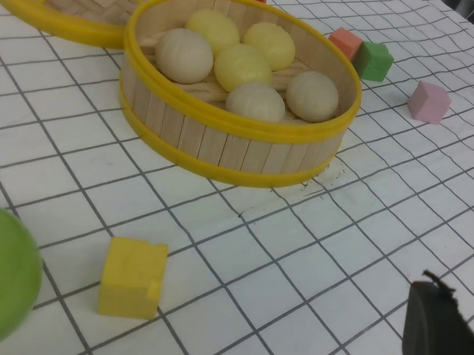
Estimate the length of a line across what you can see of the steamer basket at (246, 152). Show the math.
Physical size ≈ 19.5 cm
Edges: (124, 46), (343, 134)
Apparent size = sqrt((343 - 124)^2 + (134 - 46)^2) = 236 px
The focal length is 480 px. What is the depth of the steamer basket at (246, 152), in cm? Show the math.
Depth = focal length * physical size / apparent size = 480 * 19.5 / 236 = 39.7 cm
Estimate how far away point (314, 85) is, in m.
0.447
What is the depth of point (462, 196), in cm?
51.2
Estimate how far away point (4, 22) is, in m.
0.456
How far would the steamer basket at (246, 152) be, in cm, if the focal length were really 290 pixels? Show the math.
Depth = focal length * physical size / apparent size = 290 * 19.5 / 236 = 24.0 cm
